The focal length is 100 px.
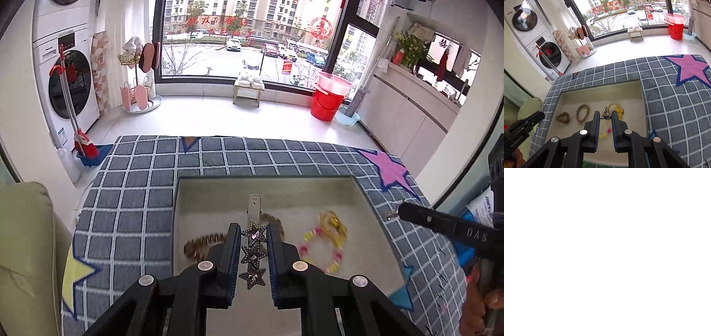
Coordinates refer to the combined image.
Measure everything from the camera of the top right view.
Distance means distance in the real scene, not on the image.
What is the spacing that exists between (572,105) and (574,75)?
0.171 m

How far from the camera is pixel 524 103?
61.7 cm

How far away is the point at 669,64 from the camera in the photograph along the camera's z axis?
0.280 metres

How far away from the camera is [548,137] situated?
229 mm

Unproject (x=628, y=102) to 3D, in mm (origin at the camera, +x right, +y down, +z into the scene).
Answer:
(56, 50, 249)

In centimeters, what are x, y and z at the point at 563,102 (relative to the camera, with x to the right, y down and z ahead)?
(-17.1, 7.0, 33.4)

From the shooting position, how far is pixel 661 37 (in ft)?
4.657

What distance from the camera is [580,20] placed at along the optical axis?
1.543 m

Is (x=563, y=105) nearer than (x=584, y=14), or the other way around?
(x=563, y=105)

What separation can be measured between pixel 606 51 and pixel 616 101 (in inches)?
59.38

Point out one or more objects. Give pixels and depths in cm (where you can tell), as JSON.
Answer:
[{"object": "tray", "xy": [570, 93], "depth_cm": 32.6}, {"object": "small silver earring", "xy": [605, 116]}, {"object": "grey checked cloth", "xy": [677, 108], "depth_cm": 18.5}]

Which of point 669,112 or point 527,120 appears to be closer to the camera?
point 527,120

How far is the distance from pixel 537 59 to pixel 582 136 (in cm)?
154.1

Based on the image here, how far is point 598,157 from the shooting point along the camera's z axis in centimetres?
17.4

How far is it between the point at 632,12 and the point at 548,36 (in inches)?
62.49

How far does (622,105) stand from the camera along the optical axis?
25.1 centimetres

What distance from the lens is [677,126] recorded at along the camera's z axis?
160 millimetres

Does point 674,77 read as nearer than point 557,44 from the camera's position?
Yes
